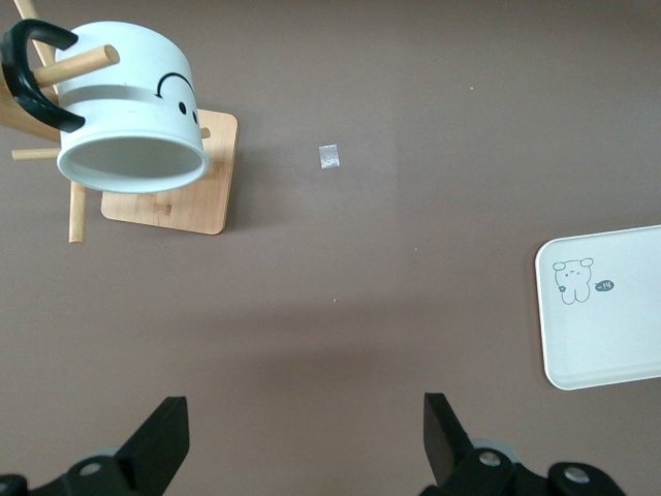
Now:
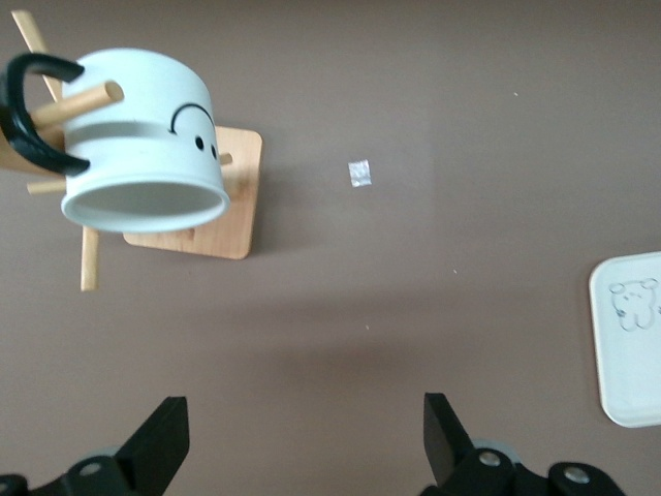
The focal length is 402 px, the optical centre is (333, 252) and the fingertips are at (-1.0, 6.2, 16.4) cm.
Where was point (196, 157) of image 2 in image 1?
[180, 119]
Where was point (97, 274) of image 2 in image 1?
[84, 230]
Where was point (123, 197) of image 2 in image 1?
[113, 155]
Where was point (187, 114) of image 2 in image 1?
[171, 82]
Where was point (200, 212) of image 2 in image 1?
[182, 175]
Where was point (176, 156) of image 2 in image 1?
[162, 117]
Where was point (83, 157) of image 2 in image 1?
[78, 114]
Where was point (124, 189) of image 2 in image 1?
[115, 145]
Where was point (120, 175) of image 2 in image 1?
[112, 130]
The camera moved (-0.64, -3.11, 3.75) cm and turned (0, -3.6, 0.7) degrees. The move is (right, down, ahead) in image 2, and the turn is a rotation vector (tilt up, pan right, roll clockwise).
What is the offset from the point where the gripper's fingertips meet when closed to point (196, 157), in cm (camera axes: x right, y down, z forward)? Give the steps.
In image 1: (180, 119)
Lens distortion: small
Without the rotation = (180, 119) rotated by (0, 3.6, -0.7) degrees = (207, 124)
Shift in y = 124 - 157 = -33 px
Pixels from centre = 124 - 252 = -128 px
Depth = (focal length · move down - pixels from centre · move ahead) / shift = (402 · (-3.11) - (-128) · 3.75) / (-33) = (-1250.22 - (-480)) / (-33) = -770.22 / (-33) = 23.3 cm
Right of the camera = (x - centre x) · depth / focal length = (196 - 333) · 23.3 / 402 = -7.9 cm
Down from the camera = (y - centre y) · depth / focal length = (157 - 252) · 23.3 / 402 = -5.5 cm
From the fingertips = (right, down, depth) - fingertips = (-7.9, -5.5, 23.3) - (-1.0, 6.2, 16.4) = (-6.9, -11.7, 6.9) cm
Between the fingers? no
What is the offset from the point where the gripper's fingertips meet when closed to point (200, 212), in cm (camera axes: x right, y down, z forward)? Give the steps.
In image 1: (182, 175)
Lens distortion: small
Without the rotation = (182, 175) rotated by (0, 3.6, -0.7) degrees = (209, 178)
Shift in y = 178 - 212 = -34 px
Pixels from centre = 178 - 252 = -74 px
Depth = (focal length · move down - pixels from centre · move ahead) / shift = (402 · (-3.11) - (-74) · 3.75) / (-34) = (-1250.22 - (-277.5)) / (-34) = -972.72 / (-34) = 28.6 cm
Right of the camera = (x - centre x) · depth / focal length = (200 - 333) · 28.6 / 402 = -9.5 cm
Down from the camera = (y - centre y) · depth / focal length = (212 - 252) · 28.6 / 402 = -2.8 cm
From the fingertips = (right, down, depth) - fingertips = (-9.5, -2.8, 28.6) - (-1.0, 6.2, 16.4) = (-8.5, -9.0, 12.2) cm
Between the fingers? no
